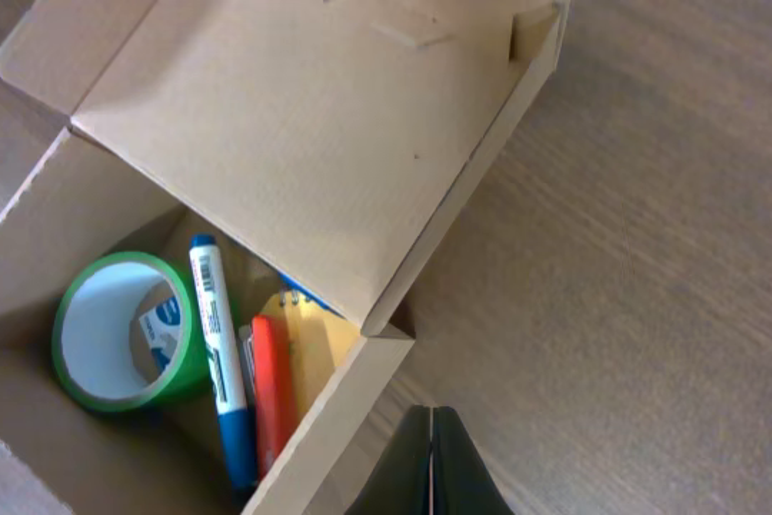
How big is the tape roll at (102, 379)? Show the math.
Physical size ≈ 8.9 cm
Edge pixels: (111, 255), (138, 406)
Size in pixels = √((138 − 111)² + (406 − 255)²) = 153 px
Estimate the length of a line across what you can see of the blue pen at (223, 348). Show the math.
Physical size ≈ 13.9 cm
Edge pixels: (205, 235), (247, 488)
Size in pixels = √((247 − 205)² + (488 − 235)²) = 256 px
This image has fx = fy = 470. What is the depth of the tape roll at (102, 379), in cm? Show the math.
Depth = focal length × physical size / size in pixels = 470 × 8.9 / 153 = 27.3 cm
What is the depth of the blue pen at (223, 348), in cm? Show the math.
Depth = focal length × physical size / size in pixels = 470 × 13.9 / 256 = 25.5 cm
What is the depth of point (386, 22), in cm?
21.1
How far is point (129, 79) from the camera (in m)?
0.23
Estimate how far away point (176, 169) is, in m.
0.21
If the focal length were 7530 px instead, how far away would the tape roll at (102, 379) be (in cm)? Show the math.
Depth = focal length × physical size / size in pixels = 7530 × 8.9 / 153 = 438.0 cm
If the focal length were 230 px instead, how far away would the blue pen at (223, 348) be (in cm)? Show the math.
Depth = focal length × physical size / size in pixels = 230 × 13.9 / 256 = 12.5 cm
